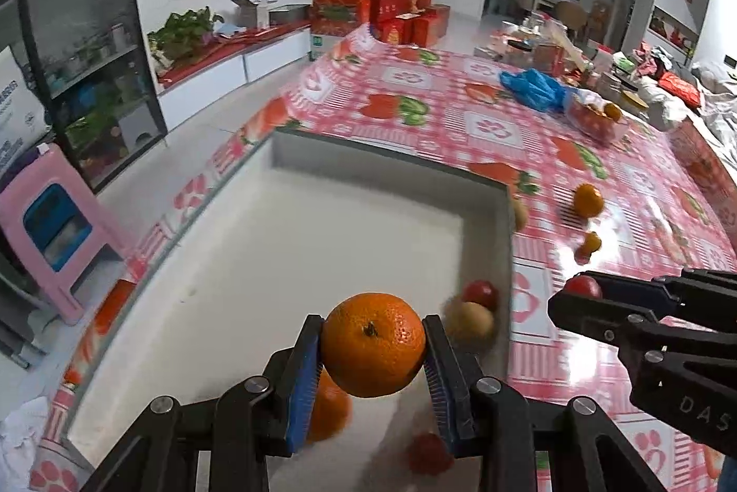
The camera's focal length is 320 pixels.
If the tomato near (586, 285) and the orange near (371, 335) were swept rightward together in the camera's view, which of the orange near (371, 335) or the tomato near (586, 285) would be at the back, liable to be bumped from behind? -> The orange.
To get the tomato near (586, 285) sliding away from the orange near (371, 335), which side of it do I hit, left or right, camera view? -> Left.
